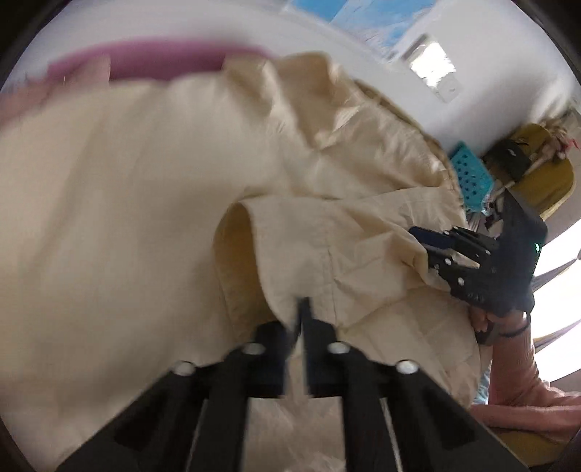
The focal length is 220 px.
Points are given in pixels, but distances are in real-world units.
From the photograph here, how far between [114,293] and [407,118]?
1.737 feet

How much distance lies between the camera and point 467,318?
0.678ft

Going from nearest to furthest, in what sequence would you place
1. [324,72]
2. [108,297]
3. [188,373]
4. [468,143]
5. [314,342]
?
[188,373]
[314,342]
[108,297]
[324,72]
[468,143]

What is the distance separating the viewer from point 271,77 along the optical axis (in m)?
0.183

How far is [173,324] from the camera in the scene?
124 mm

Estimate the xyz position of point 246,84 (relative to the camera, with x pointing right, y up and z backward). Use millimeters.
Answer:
(-45, 164, -176)

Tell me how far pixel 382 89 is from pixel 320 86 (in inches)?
9.25

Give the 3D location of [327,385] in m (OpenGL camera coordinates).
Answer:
(0.013, -0.047, -0.067)

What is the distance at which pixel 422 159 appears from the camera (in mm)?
279

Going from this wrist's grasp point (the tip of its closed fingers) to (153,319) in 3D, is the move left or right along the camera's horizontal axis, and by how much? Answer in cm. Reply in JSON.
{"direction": "left", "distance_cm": 8.8}

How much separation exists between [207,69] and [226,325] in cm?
29.1

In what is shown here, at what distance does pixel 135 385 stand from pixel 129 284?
66 millimetres

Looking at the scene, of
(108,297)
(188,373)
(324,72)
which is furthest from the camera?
(324,72)

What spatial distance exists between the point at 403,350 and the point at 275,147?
0.742 feet

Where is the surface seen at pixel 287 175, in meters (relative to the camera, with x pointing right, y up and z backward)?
(-0.003, 0.070, -0.203)

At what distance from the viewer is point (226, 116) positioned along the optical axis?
173 millimetres

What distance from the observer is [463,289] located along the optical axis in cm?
16.7

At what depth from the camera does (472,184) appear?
0.632 meters

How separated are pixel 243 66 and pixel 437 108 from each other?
0.534 meters

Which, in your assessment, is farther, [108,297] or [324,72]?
[324,72]

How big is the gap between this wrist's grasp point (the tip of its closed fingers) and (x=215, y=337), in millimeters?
53

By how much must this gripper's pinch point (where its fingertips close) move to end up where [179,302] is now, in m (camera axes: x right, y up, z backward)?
(-0.072, 0.000, 0.000)

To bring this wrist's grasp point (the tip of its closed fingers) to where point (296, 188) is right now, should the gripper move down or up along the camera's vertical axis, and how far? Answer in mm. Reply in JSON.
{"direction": "up", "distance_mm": 92}

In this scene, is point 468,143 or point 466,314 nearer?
point 466,314

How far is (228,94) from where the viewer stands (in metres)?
0.176

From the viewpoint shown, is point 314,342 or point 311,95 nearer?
point 314,342

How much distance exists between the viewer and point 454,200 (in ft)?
0.908
